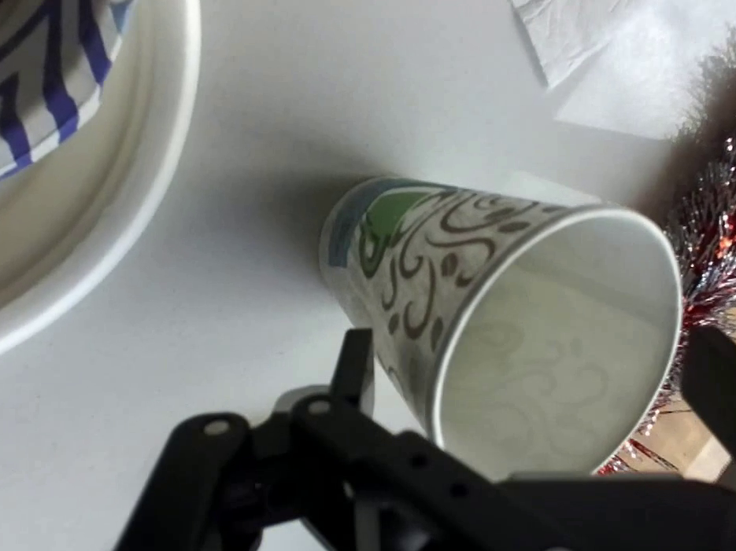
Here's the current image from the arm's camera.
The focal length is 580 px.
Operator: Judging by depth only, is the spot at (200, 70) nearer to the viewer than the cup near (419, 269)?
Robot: no
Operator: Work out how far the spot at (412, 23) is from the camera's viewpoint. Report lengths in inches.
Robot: 8.6 in
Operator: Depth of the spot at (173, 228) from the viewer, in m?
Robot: 0.212 m
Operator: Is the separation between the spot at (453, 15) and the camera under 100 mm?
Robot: no
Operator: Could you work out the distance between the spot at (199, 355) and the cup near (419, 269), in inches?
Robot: 4.6 in
